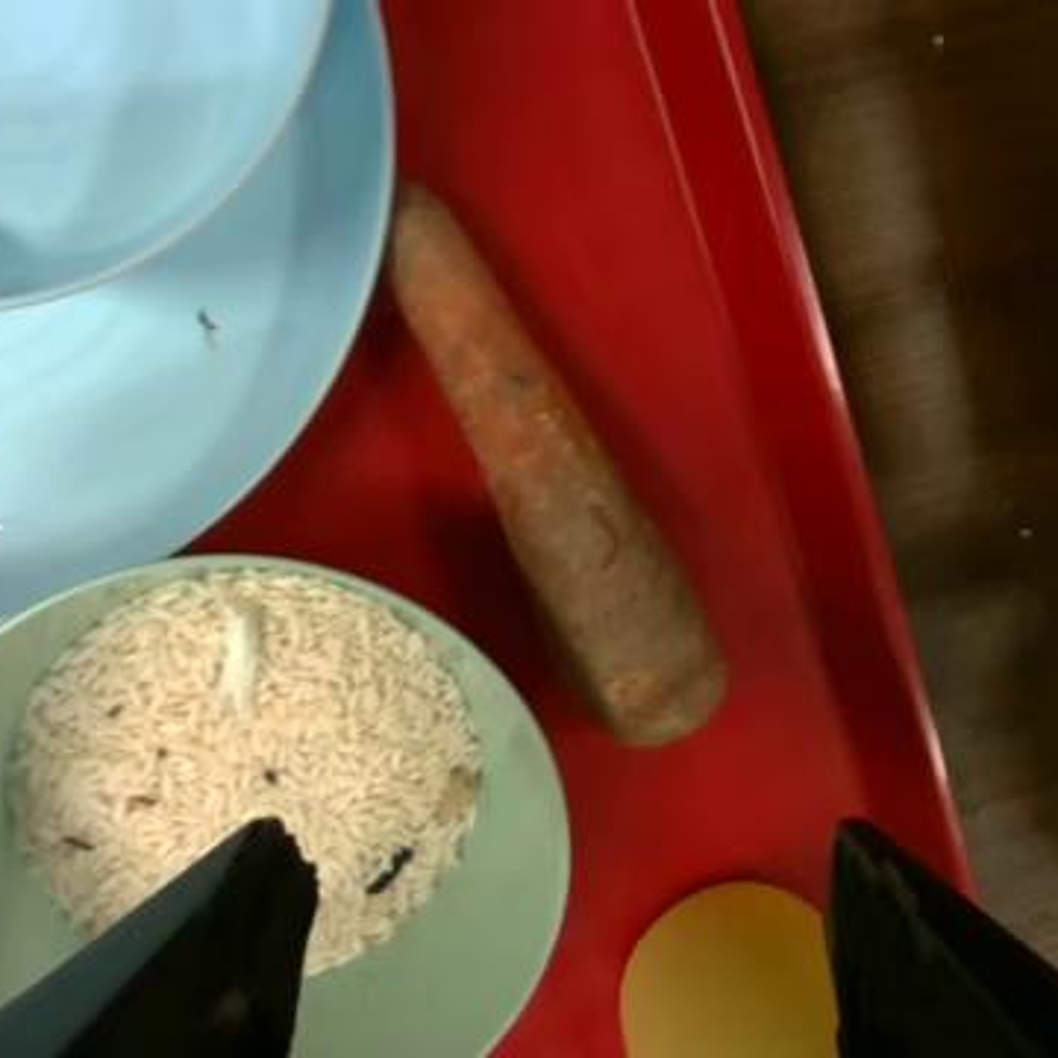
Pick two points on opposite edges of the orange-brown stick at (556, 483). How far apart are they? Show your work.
Actual size ≈ 12.0 cm
Endpoints: (408, 186), (681, 732)
Apparent size = √((681 − 408)² + (732 − 186)²) = 610 px
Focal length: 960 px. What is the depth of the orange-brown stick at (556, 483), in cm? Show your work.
Depth = focal length × actual size / apparent size = 960 × 12.0 / 610 = 18.9 cm
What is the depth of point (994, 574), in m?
0.241
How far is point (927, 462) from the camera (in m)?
0.231
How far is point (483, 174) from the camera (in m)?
0.196
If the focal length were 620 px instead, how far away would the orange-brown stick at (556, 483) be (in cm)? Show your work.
Depth = focal length × actual size / apparent size = 620 × 12.0 / 610 = 12.2 cm
